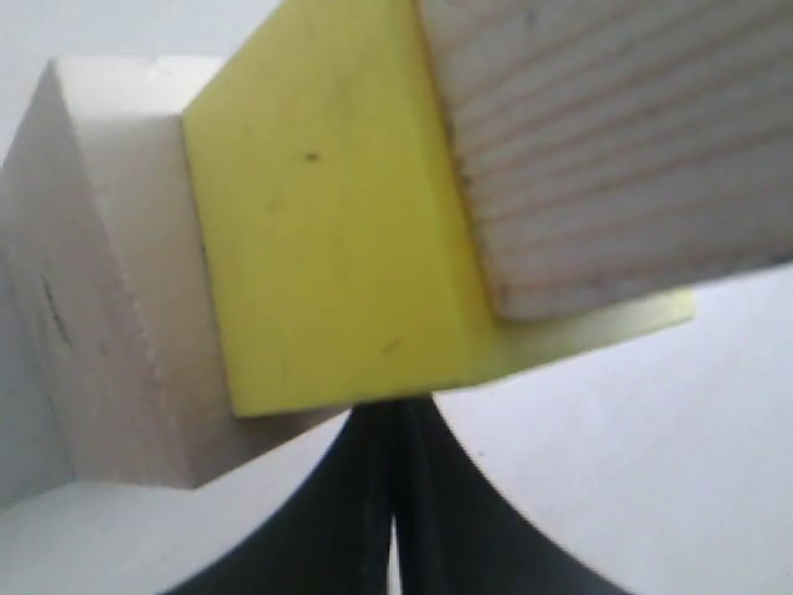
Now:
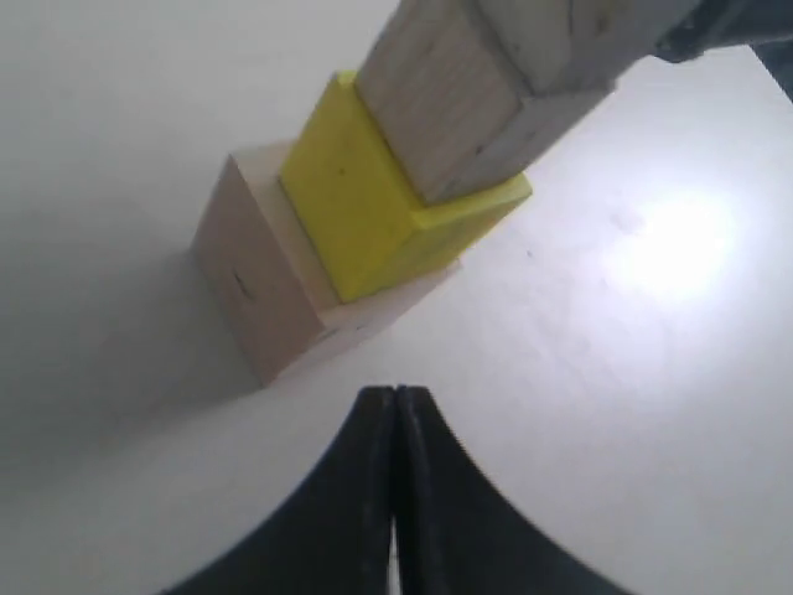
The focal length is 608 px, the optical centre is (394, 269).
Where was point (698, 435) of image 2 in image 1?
[670, 474]
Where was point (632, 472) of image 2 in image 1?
[604, 535]
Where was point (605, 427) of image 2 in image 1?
[580, 477]
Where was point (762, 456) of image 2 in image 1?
[724, 492]
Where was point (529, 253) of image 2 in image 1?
hidden
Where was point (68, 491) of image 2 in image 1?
out of view
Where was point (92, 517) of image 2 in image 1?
out of view
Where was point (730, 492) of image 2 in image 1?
[694, 542]
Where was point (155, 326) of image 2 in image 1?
out of view
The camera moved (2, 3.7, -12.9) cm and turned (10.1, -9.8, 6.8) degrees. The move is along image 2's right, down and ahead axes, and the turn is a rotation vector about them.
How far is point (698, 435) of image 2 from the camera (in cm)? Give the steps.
Same point in image 1: (670, 474)
Lens distortion: small
Corrected for the turn = (670, 474) rotated by (-10.1, 9.8, -6.8) degrees = (873, 584)
Parallax in x = 873 - 698 = 175 px
Pixels from centre = 873 - 394 = 479 px
Depth = (focal length · move right - pixels from centre · move ahead) / parallax = (608 · 2 - 479 · (-12.9)) / 175 = (1216 - (-6179.1)) / 175 = 7395.1 / 175 = 42.3 cm
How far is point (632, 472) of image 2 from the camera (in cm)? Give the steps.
Same point in image 1: (604, 535)
Lens distortion: small
Corrected for the turn = (604, 535) rotated by (-10.1, 9.8, -6.8) degrees = (803, 667)
Parallax in y = 667 - 472 = 195 px
Pixels from centre = 667 - 269 = 398 px
Depth = (focal length · move down - pixels from centre · move ahead) / parallax = (608 · 3.7 - 398 · (-12.9)) / 195 = (2249.6 - (-5134.2)) / 195 = 7383.8 / 195 = 37.9 cm
